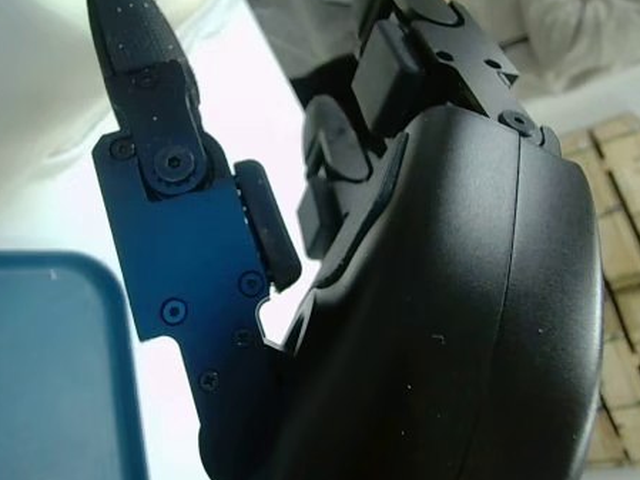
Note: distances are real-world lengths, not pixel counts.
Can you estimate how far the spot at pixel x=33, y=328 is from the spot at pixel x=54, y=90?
about 14.4 centimetres

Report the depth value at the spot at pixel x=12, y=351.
about 20.8 centimetres

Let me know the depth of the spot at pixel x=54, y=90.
about 13.0 centimetres

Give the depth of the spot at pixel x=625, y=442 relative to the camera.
about 312.5 centimetres

